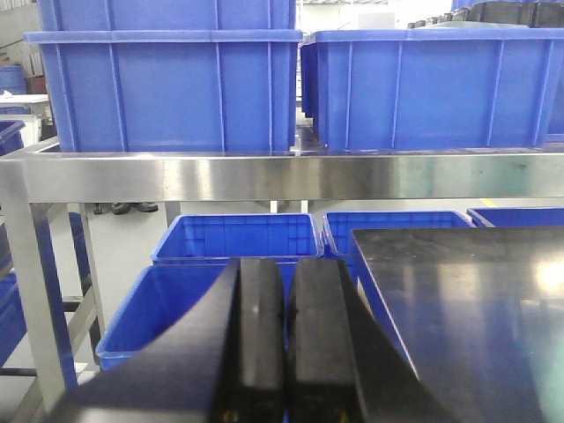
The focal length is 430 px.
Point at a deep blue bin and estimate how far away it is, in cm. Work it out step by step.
Pixel: (62, 15)
Edges: (40, 15), (294, 15)
Size in pixels = 294 - 40 = 254 px
Real size ≈ 31.6 cm
Distance = focal length · real size / size in pixels = 430 · 31.6 / 254 = 53.5 cm
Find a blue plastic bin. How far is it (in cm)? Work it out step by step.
Pixel: (139, 90)
Edges: (50, 91), (294, 91)
Size in pixels = 294 - 50 = 244 px
Real size ≈ 31.6 cm
Distance = focal length · real size / size in pixels = 430 · 31.6 / 244 = 55.7 cm
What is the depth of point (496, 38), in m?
0.568
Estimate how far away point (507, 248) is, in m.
0.546
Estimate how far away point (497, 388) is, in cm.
32.0
